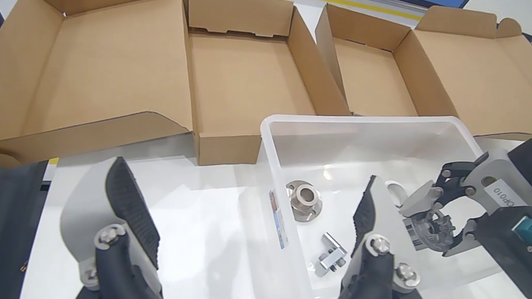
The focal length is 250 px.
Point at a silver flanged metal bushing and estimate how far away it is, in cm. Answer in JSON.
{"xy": [305, 200], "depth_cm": 32.1}
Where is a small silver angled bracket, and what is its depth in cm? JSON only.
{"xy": [332, 254], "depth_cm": 29.2}
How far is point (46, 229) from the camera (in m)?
0.262
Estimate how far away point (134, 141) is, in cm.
27.4
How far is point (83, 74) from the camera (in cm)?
33.9
